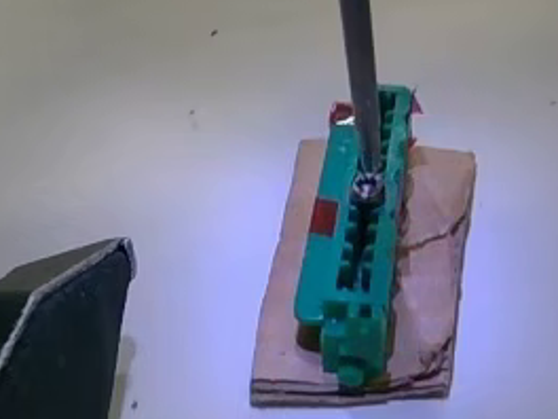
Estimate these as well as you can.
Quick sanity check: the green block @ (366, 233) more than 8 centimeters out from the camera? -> Yes
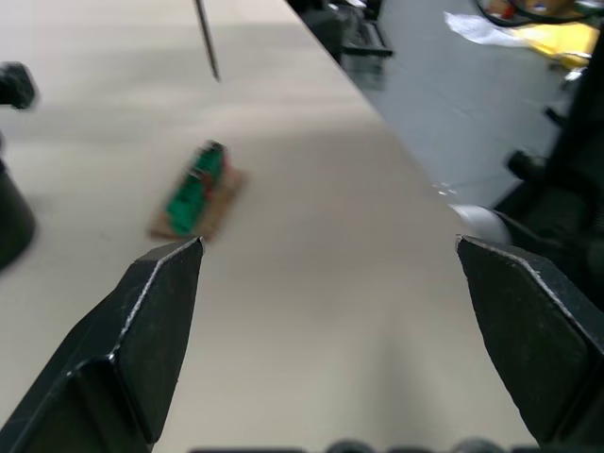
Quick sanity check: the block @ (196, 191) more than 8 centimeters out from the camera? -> Yes
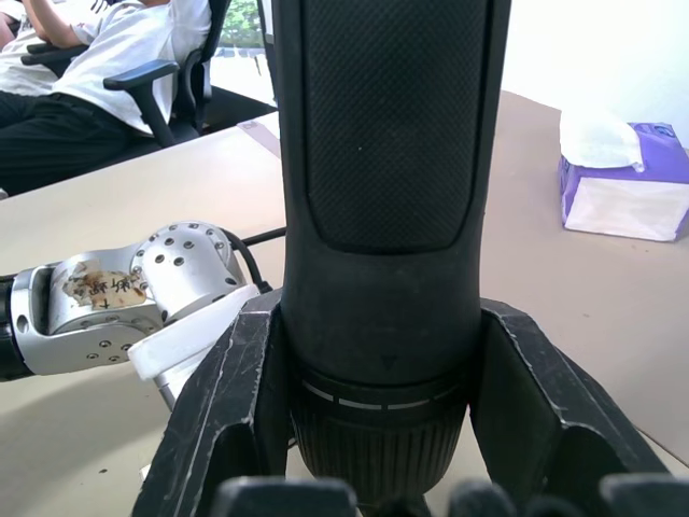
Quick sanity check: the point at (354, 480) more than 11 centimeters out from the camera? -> No
